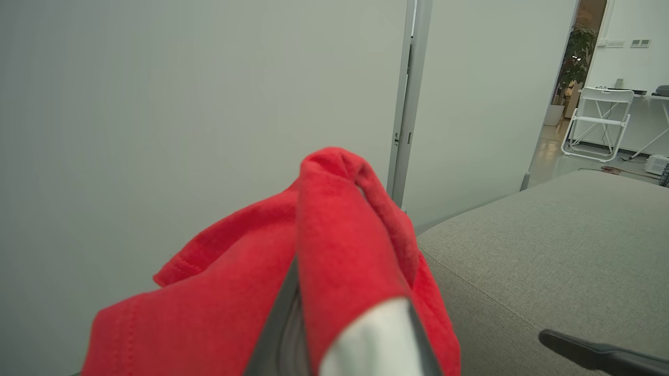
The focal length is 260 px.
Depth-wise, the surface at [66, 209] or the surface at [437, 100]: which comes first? The surface at [66, 209]
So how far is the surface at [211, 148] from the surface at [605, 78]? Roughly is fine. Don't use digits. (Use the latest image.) Four thousand one hundred eighty-nine millimetres
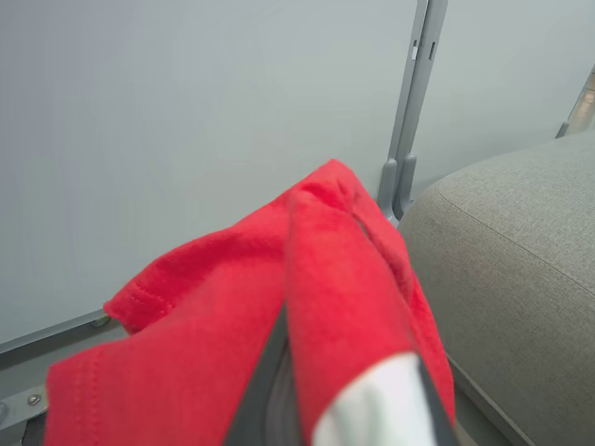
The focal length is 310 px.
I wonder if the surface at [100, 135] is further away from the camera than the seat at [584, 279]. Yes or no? Yes
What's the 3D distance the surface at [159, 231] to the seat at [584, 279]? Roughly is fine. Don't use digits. Five hundred eighty-nine millimetres
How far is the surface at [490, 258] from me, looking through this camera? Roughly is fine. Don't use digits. Three hundred fifty-two millimetres
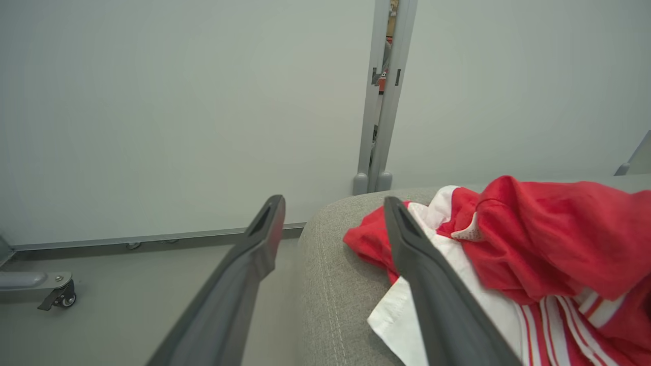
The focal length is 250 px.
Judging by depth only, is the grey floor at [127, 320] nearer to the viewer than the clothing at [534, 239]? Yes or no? No
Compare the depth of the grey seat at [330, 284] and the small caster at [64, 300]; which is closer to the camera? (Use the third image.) The grey seat
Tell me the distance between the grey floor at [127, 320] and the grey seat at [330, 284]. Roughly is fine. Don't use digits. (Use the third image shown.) Five hundred fifty-nine millimetres
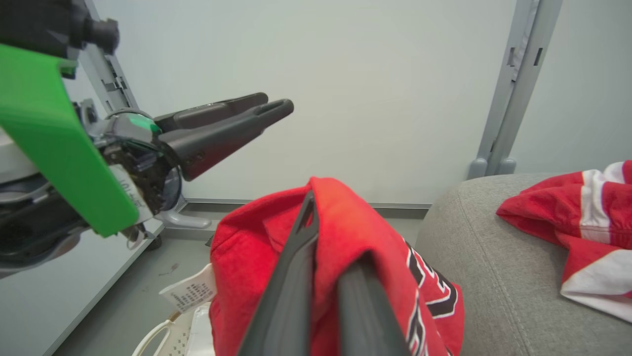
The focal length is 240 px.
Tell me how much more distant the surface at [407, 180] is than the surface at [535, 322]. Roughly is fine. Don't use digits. Four hundred eighty-two millimetres
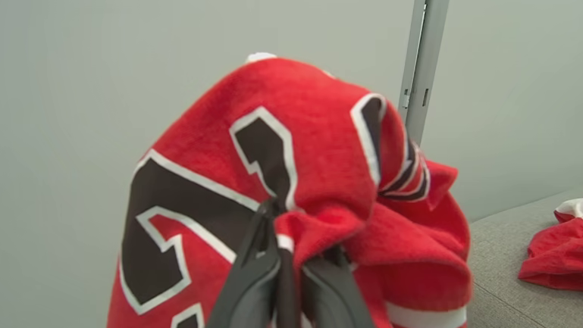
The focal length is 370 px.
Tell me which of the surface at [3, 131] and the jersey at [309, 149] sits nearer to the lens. The jersey at [309, 149]
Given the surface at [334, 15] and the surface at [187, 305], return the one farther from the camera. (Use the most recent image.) The surface at [334, 15]
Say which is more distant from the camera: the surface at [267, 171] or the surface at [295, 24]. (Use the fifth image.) The surface at [295, 24]
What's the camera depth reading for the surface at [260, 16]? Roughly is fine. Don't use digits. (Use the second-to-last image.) Five hundred twenty millimetres
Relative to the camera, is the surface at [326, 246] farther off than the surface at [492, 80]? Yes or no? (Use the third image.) No
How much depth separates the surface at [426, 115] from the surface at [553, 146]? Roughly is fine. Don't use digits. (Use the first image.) Two thousand three hundred seventy-two millimetres
